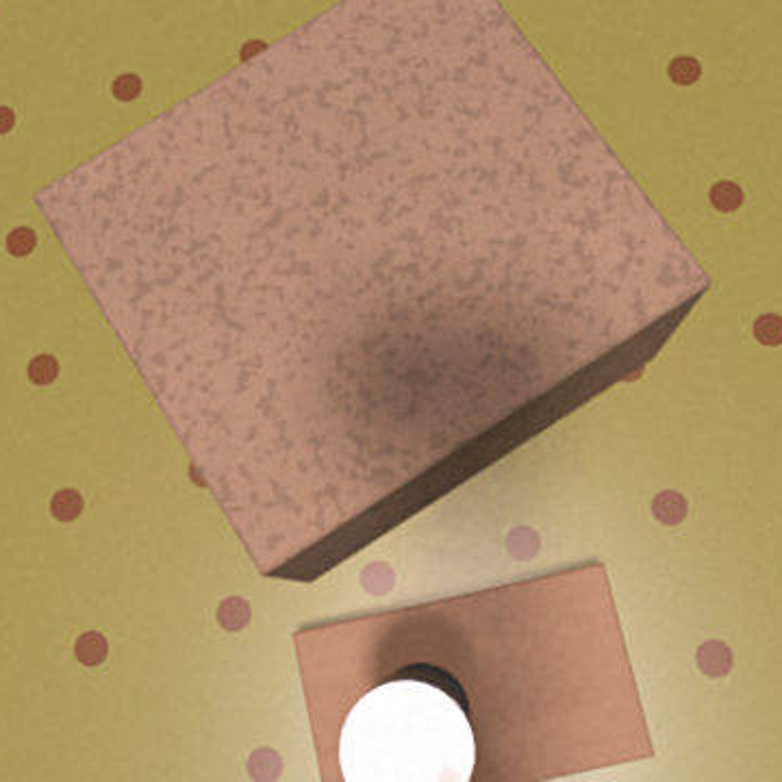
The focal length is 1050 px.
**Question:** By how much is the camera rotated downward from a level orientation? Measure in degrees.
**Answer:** 78

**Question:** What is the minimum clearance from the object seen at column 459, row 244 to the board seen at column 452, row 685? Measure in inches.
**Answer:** 0.4

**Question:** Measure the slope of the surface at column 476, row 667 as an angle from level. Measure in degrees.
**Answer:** 0

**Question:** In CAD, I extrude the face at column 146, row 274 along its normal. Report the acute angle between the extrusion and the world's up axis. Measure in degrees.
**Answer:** 0

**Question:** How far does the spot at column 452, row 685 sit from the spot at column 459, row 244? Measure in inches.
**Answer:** 2.9

